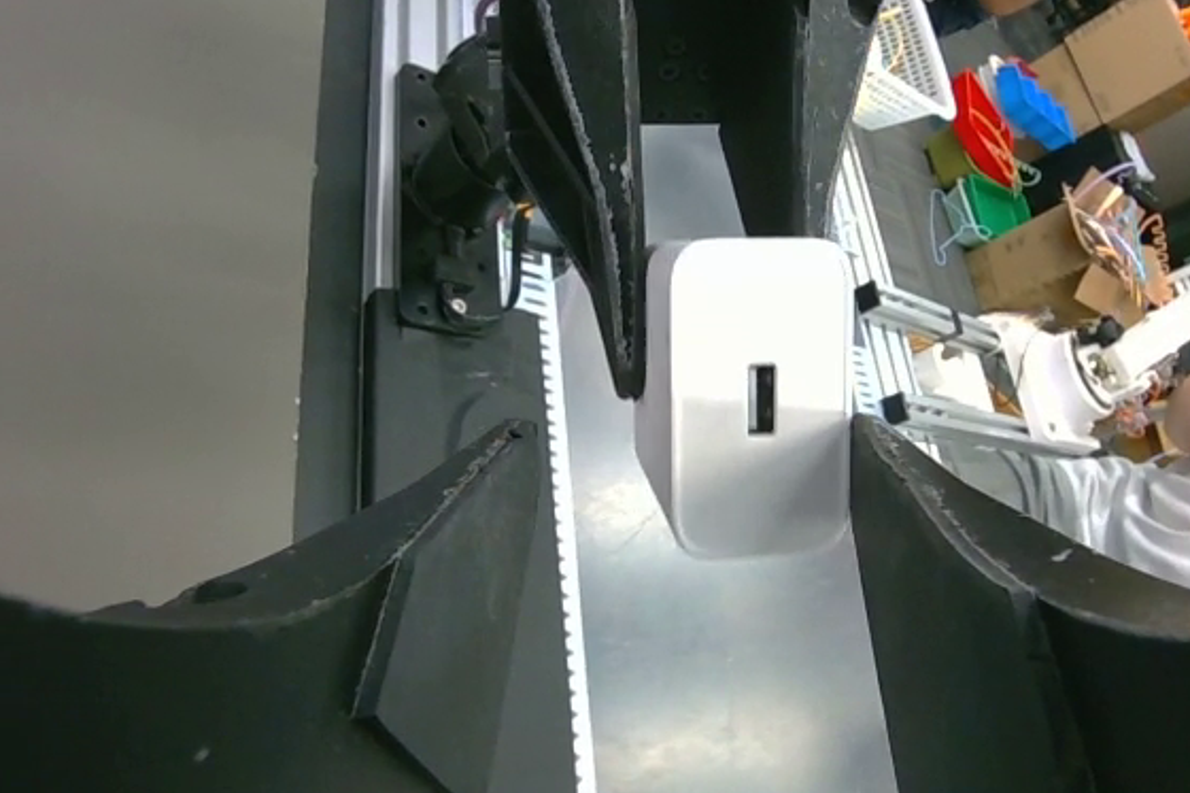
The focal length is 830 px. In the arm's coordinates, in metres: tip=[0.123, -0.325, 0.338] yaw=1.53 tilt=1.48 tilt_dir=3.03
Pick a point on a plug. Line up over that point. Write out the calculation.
Plug: at (746, 402)
Going straight down, the gripper lands at: (689, 435)
Error right in the image ≈ -0.001 m
Error up in the image ≈ 0.000 m
Image right, in the arm's axes = (cos(yaw), sin(yaw)) = (cos(1.53), sin(1.53)) = (0.041, 0.999)
Image up, in the arm's axes = (-sin(yaw), cos(yaw)) = (-0.999, 0.041)
Move = error right × image right + error up × image up = -0.001 × (0.041, 0.999) + 0.000 × (-0.999, 0.041) = (0.000, -0.001) m
Target = tip + move = (0.123, -0.325) + (0.000, -0.001) = (0.123, -0.326) m
Distance to move = √(0.000² + (-0.001)²) = 0.001 m
Lined up before the move (within 0.02 m)? 0.001 < 0.02, so yes
